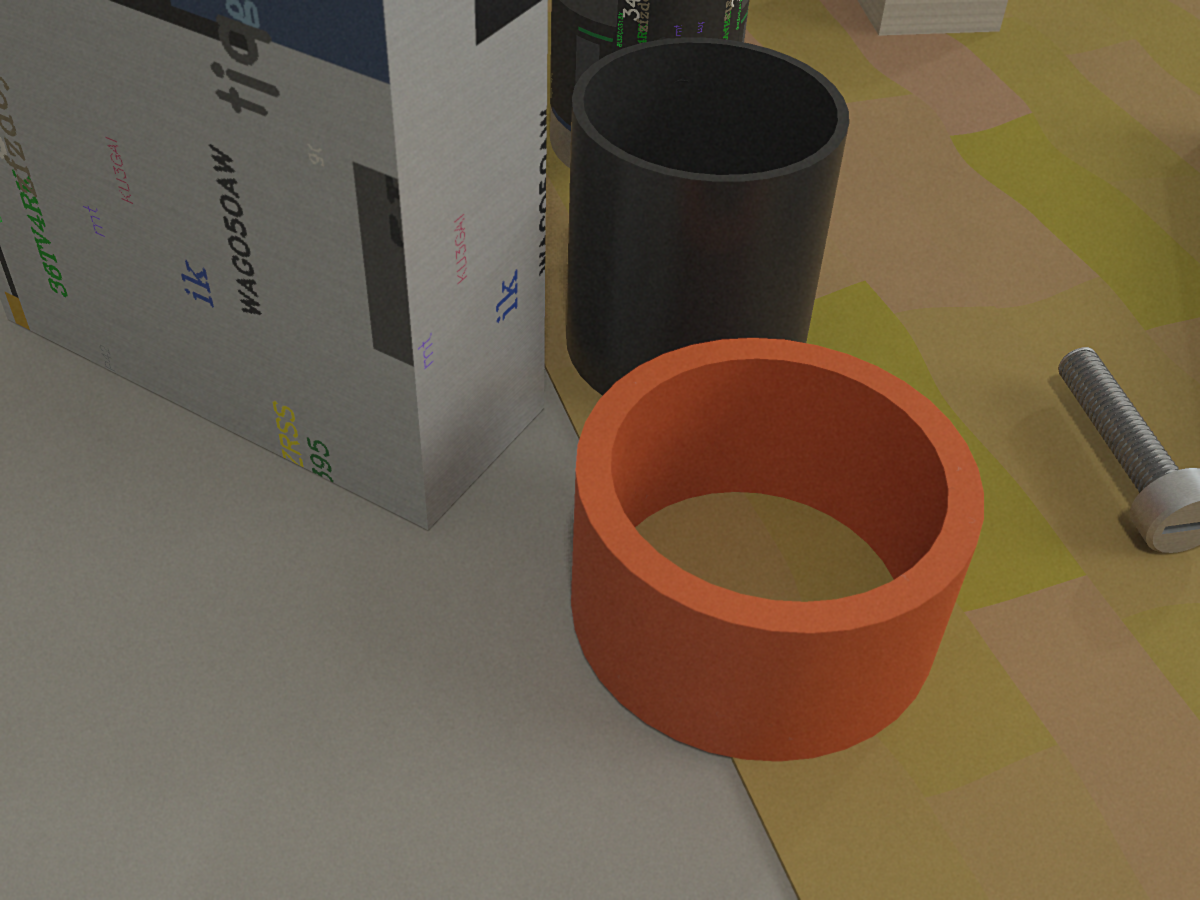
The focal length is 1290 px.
1. Compute the depth of the surface at (1117,308) in camera coordinates. A rough figure will do.
Around 16in.
2. distance from camera to the bolt at (1138,455)? A rough figure will do.
Around 14in.
3. Let me know the depth of the mug at (689,228). A rough figure will do.
Around 13in.
4. Work out how far the surface at (740,581) is from the camera's viewpoint. A rough figure will do.
Around 13in.
